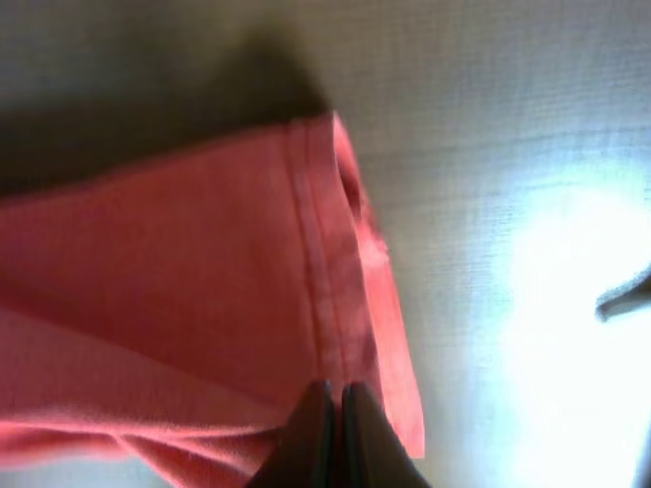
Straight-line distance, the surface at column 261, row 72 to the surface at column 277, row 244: 5.9cm.
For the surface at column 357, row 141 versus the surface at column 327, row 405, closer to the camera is the surface at column 327, row 405.
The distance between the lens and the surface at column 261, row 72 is 14.7cm.
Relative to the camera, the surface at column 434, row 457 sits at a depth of 24.5cm.
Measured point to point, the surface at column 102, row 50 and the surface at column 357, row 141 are 9.2cm apart.
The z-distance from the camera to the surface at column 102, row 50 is 15.0cm.
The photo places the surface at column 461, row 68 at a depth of 13.9cm.
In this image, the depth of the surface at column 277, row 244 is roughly 16.1cm.
